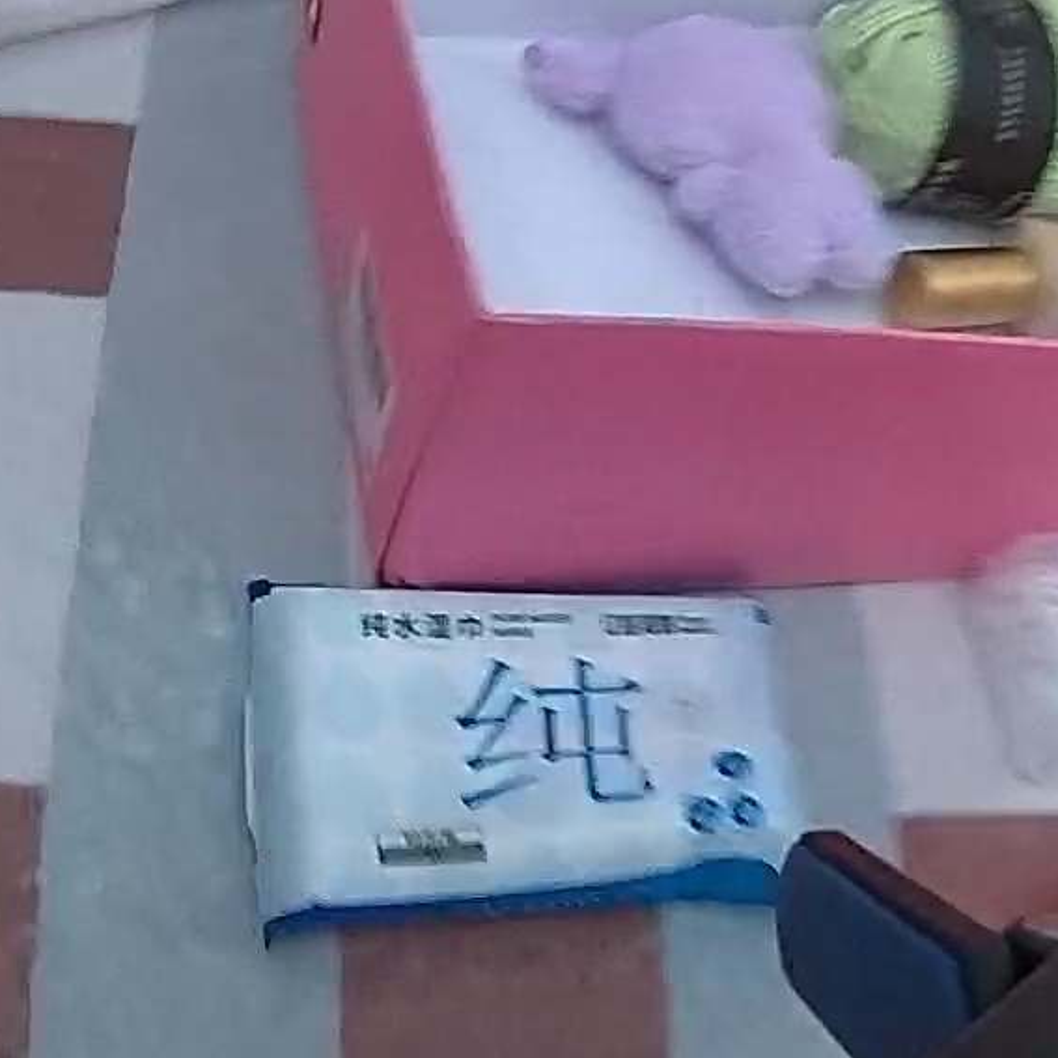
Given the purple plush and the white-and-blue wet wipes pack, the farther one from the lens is the purple plush.
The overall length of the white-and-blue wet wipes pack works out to 4.6 inches.
